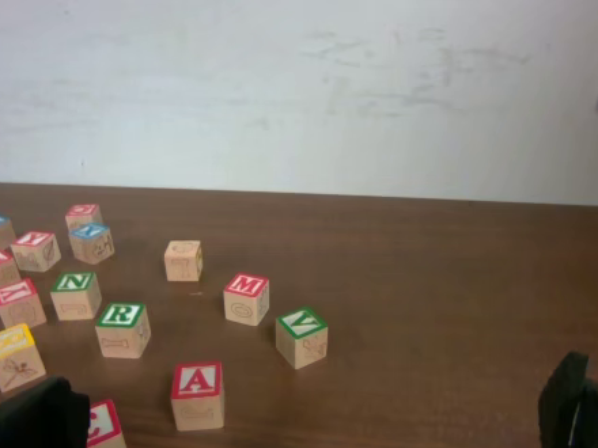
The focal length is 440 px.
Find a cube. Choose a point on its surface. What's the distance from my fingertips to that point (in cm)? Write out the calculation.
Where the fingertips would meet: at (290, 405), depth ≈ 9.5 cm
Cube: at (302, 327), depth ≈ 32.9 cm
Ahead = object depth - fingertip depth = 32.9 - 9.5 = 23.4 cm
Right of the fingertips ≈ 0.9 cm
Down from the fingertips ≈ 2.8 cm
Straight-line distance = sqrt(ahead^2 + right^2 + down^2) = sqrt(23.4^2 + 0.9^2 + 2.8^2) = 23.6 cm
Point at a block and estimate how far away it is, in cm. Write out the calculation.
Position in the image: (10, 348)
Edges: (2, 331), (23, 383)
Size in the image = sqrt((23 - 2)^2 + (383 - 331)^2) = 56 px
Actual size ≈ 4.0 cm
Distance from the camera = focal length * actual size / size in the image = 440 * 4.0 / 56 = 31.4 cm
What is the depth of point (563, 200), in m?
0.598
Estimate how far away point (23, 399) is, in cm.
7.6
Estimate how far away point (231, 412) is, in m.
0.299
